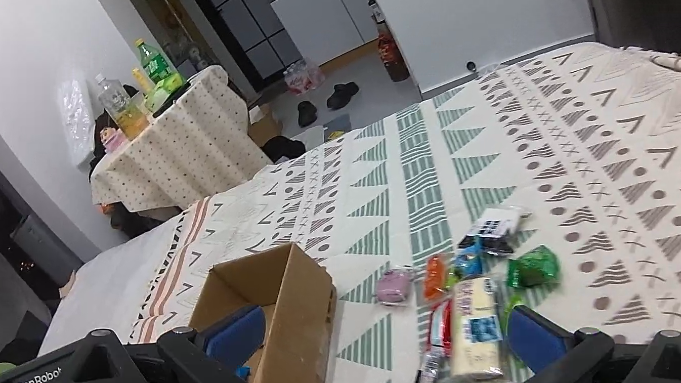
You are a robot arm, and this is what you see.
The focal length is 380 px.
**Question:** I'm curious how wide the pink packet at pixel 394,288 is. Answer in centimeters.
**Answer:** It measures about 4.2 centimeters.

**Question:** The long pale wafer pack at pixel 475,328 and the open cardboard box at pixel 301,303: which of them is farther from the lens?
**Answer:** The more distant is the open cardboard box.

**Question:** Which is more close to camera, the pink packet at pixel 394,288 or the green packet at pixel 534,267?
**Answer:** Closer: the green packet

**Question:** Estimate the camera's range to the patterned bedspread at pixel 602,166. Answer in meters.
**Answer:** It's about 0.426 meters away.

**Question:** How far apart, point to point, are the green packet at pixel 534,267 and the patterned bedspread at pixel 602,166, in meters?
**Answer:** Approximately 0.193 meters.

